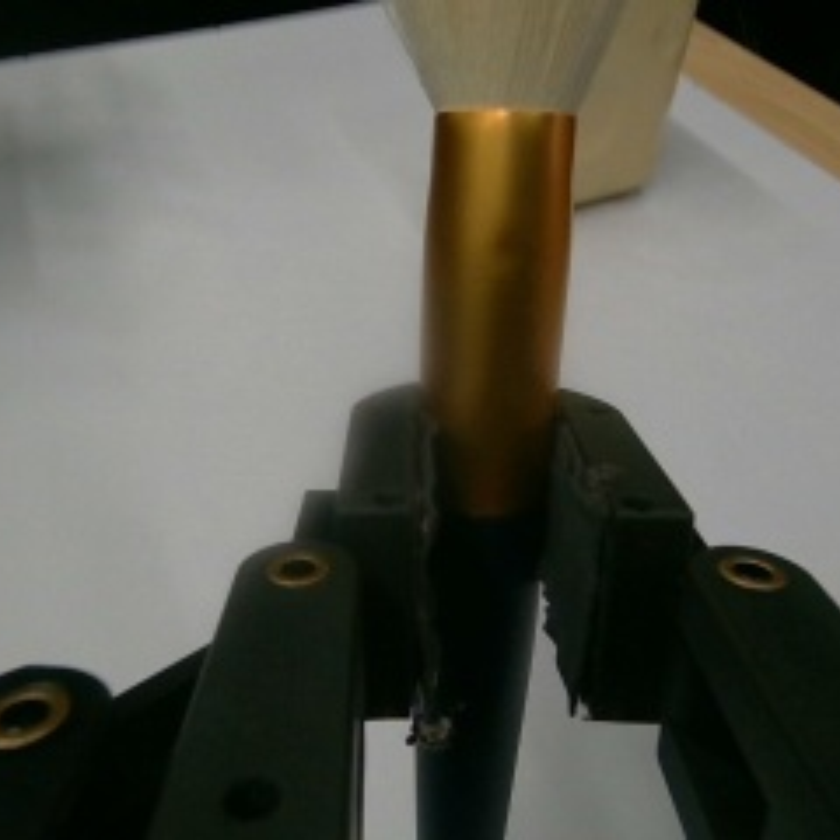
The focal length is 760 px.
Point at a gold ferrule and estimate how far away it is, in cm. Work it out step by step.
Location: (502, 148)
Edges: (487, 513), (502, 111)
Size in the image = √((502 - 487)² + (513 - 111)²) = 402 px
Actual size ≈ 4.0 cm
Distance = focal length × actual size / size in the image = 760 × 4.0 / 402 = 7.6 cm
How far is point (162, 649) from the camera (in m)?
0.226
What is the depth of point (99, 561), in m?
0.246
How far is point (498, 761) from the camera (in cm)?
9.2
